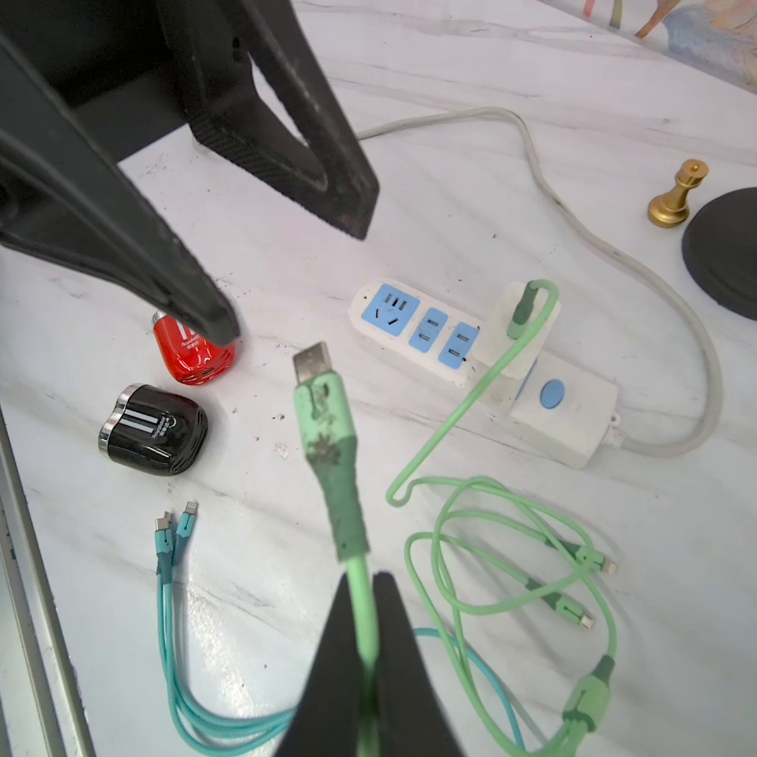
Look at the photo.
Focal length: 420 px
**Along the gripper's pointing direction, how far is the fingertip plane from the white power strip at pixel 554,403, in centimeters?**
~16.7 cm

**the 3d offset from hand to the green plug at pixel 323,445 in hand frame
Answer in centimeters.**
0.8 cm to the left, then 4.1 cm up, then 0.0 cm forward

**distance left right from fingers to the white power strip at pixel 554,403, in centimeters?**
11.7 cm to the right

